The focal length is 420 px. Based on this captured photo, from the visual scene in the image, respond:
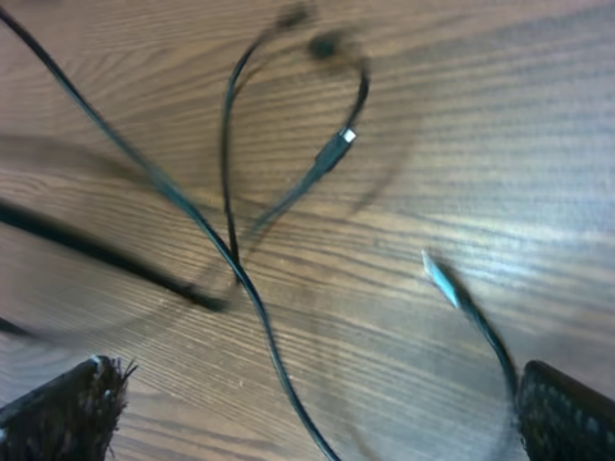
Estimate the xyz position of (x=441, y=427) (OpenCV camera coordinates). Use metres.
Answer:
(0.074, 0.108, 0.225)

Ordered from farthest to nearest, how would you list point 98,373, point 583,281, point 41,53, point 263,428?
point 41,53, point 263,428, point 583,281, point 98,373

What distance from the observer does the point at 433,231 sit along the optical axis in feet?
0.773

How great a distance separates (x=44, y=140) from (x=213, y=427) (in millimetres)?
353

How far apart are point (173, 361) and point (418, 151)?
0.243 m

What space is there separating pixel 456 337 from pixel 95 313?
318 mm

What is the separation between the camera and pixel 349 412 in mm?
253

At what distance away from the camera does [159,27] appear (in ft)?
1.229

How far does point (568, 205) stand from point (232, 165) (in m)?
0.223

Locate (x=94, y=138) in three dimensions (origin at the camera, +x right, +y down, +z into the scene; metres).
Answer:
(-0.205, -0.088, 0.409)

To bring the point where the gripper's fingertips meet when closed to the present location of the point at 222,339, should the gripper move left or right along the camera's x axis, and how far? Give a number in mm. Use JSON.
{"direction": "left", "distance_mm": 66}

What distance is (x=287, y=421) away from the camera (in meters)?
0.274

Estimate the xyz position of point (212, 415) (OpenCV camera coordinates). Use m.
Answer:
(-0.069, 0.136, 0.307)

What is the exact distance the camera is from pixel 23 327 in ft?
1.453

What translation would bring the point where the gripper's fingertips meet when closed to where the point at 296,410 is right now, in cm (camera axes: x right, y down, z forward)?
(-1.1, 8.3, 17.7)

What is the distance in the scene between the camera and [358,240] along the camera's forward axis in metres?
0.259

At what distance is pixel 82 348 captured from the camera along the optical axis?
39.1 centimetres

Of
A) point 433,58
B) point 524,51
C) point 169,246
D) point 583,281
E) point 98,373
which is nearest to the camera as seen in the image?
point 98,373

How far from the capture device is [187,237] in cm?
33.4

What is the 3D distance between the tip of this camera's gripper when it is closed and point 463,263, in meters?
0.155

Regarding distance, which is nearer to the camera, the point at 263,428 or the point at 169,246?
the point at 263,428

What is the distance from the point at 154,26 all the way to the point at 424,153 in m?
0.283

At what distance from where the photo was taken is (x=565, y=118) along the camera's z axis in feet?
0.675

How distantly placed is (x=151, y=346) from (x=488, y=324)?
0.261m

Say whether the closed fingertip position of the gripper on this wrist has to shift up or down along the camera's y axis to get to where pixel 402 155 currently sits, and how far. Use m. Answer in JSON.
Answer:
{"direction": "up", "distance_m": 0.080}

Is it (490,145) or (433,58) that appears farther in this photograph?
(433,58)
